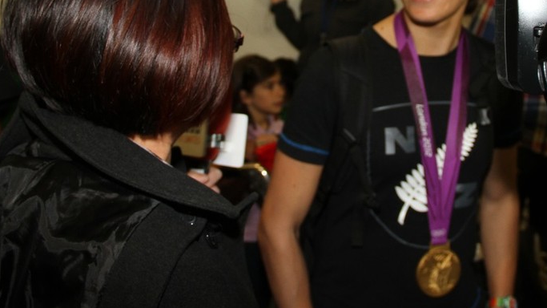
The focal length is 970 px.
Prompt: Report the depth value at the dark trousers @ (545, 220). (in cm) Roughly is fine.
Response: Roughly 257 centimeters from the viewpoint.

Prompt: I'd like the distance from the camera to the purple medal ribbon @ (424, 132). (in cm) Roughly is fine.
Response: Approximately 154 centimeters.

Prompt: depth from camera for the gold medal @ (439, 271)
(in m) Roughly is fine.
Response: That's 1.52 meters.

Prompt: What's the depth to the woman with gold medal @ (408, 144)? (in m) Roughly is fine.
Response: Close to 1.53 meters.

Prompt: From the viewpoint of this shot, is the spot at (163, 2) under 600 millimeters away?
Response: No

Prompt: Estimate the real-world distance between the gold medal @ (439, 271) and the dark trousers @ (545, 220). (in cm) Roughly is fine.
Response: Just about 111 centimeters.

